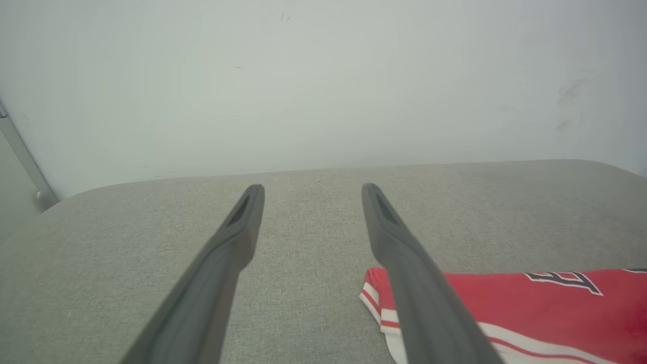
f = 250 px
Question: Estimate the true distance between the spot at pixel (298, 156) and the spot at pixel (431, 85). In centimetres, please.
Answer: About 36.3 cm.

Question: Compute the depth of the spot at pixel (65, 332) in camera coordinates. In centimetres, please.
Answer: About 19.2 cm.

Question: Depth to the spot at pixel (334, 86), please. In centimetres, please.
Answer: About 56.5 cm.

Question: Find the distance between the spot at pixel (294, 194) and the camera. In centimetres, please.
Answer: About 37.3 cm.

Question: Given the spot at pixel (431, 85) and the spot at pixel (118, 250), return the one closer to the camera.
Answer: The spot at pixel (118, 250).

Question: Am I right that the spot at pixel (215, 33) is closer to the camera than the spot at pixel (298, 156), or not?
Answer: Yes.

